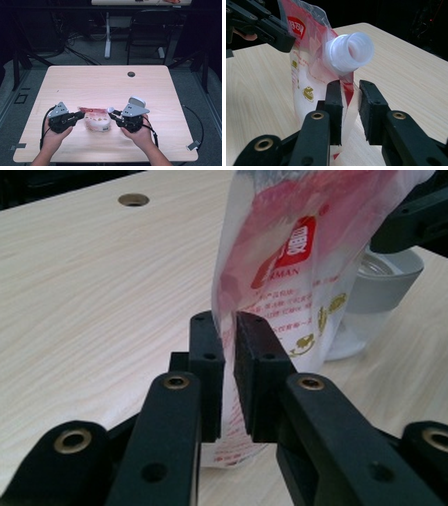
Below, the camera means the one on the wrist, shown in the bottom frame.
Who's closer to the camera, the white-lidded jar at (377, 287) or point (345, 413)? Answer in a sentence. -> Looking at the white-lidded jar at (377, 287) and point (345, 413), the camera sits closer to point (345, 413).
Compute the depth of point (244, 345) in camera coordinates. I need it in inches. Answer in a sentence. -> Relative to the camera, point (244, 345) sits at a depth of 3.7in.
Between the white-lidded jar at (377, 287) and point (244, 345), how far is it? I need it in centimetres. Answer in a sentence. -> Going straight from point (244, 345) to the white-lidded jar at (377, 287) covers 18.0cm.
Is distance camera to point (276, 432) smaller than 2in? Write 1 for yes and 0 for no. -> 0
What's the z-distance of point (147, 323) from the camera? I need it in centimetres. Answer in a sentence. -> The depth of point (147, 323) is 30.5cm.
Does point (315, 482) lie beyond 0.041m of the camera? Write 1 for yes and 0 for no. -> 1
